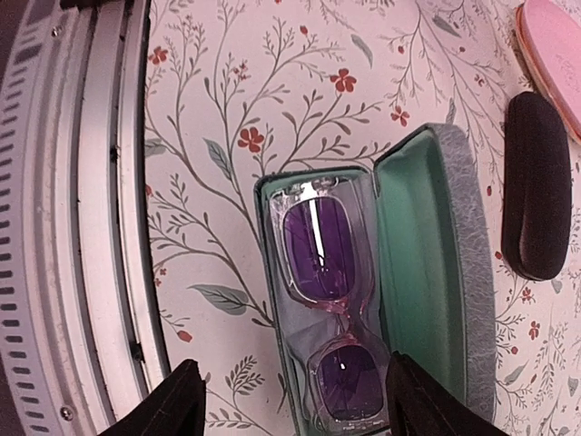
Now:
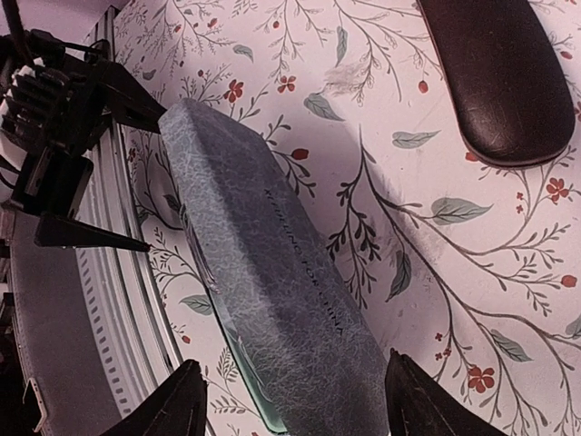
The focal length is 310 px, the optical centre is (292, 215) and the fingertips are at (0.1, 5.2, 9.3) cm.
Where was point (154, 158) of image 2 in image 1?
[202, 83]
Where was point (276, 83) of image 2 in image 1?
[390, 107]
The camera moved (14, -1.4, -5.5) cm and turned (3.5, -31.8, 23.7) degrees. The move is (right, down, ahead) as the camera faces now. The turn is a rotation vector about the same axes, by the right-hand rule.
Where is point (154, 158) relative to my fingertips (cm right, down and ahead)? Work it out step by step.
Same point in image 1: (202, 83)
Lens distortion: large, but it has little effect on this depth
Without the rotation = (202, 83) rotated by (-3.5, 31.8, -23.7) degrees = (334, 119)
Shift in x = 334 - 154 = 180 px
Pixels from centre = 334 - 292 = 42 px
Depth = (focal length · move right - pixels from centre · move ahead) / shift = (310 · 14 - 42 · (-5.5)) / 180 = (4340 - (-231)) / 180 = 4571 / 180 = 25.4 cm
Right of the camera ≈ -12.2 cm
Down from the camera ≈ -5.1 cm
Offset = (right, down, depth) - fingertips = (-12.2, -5.1, 25.4) - (0.1, 5.2, 9.3) = (-12.3, -10.3, 16.1) cm
Between the fingers? no
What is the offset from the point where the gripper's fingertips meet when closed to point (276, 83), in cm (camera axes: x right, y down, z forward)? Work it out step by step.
Same point in image 1: (390, 107)
Lens distortion: large, but it has little effect on this depth
Without the rotation = (390, 107) rotated by (-3.5, 31.8, -23.7) degrees = (556, 9)
Shift in x = 556 - 276 = 280 px
Pixels from centre = 556 - 292 = 264 px
Depth = (focal length · move right - pixels from centre · move ahead) / shift = (310 · 14 - 264 · (-5.5)) / 280 = (4340 - (-1452)) / 280 = 5792 / 280 = 20.7 cm
Right of the camera ≈ -1.1 cm
Down from the camera ≈ -9.4 cm
Offset = (right, down, depth) - fingertips = (-1.1, -9.4, 20.7) - (0.1, 5.2, 9.3) = (-1.2, -14.6, 11.4) cm
Between the fingers? no
